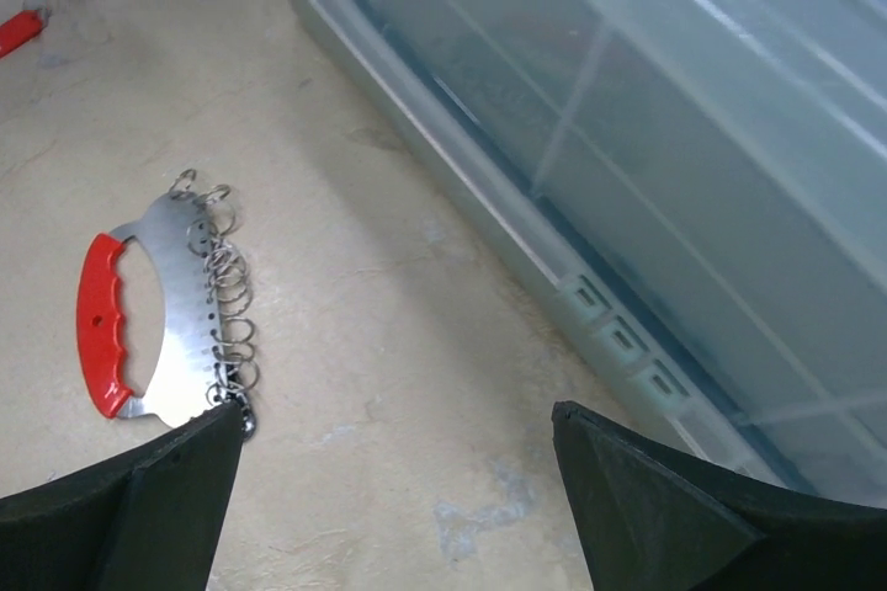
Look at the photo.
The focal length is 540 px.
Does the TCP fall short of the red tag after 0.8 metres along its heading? no
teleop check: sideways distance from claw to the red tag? left 0.278 metres
